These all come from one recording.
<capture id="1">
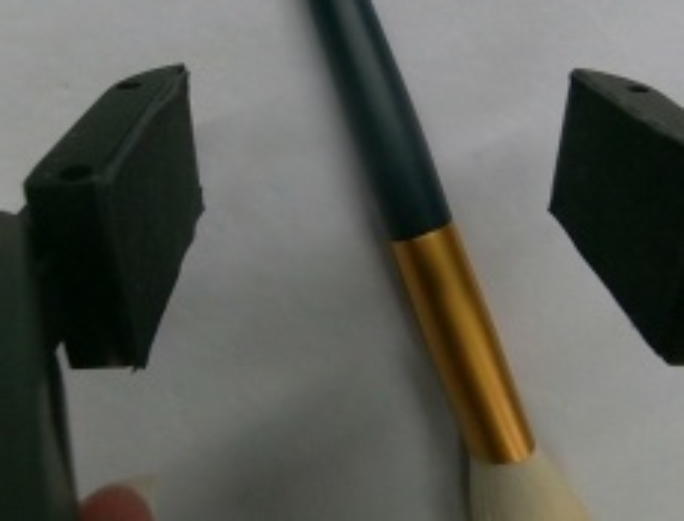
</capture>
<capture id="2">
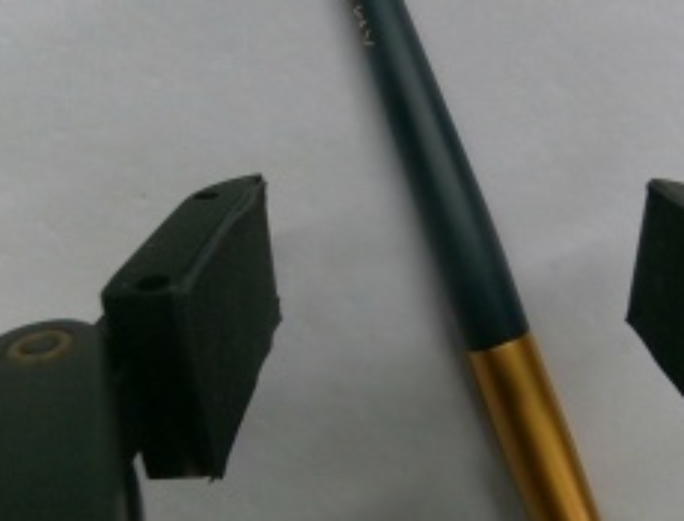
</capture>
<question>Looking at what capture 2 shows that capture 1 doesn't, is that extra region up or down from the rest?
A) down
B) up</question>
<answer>B</answer>
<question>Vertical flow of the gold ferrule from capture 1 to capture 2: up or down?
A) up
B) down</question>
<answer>B</answer>
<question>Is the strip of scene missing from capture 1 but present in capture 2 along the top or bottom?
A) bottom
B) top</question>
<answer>B</answer>
